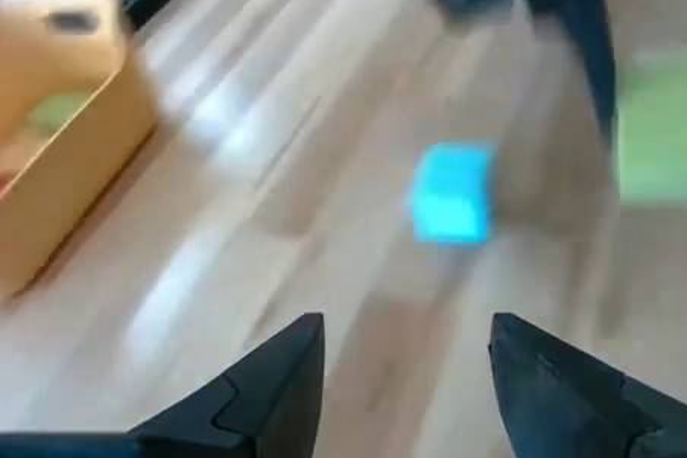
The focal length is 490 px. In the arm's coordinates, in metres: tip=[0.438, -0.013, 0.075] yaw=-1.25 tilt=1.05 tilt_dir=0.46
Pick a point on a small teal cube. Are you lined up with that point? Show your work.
Small teal cube: pixel (453, 192)
Where the gripper would land if lowered vertically: (453, 453)
Offset right in the picture ≈ 0.014 m
Offset up in the picture ≈ 0.095 m
Picture right, in the arm's axes = (cos(yaw), sin(yaw)) = (cos(-1.25), sin(-1.25)) = (0.315, -0.949)
Picture up, in the arm's axes = (-sin(yaw), cos(yaw)) = (0.949, 0.315)
Move = offset right · picture right + offset up · picture up = 0.014 · (0.315, -0.949) + 0.095 · (0.949, 0.315) = (0.095, 0.017) m
New position = tip + move = (0.438, -0.013) + (0.095, 0.017) = (0.533, 0.004) m
Distance to move = √(0.095² + 0.017²) = 0.097 m
Lined up (within 0.02 m)? 0.097 ≥ 0.02, so no
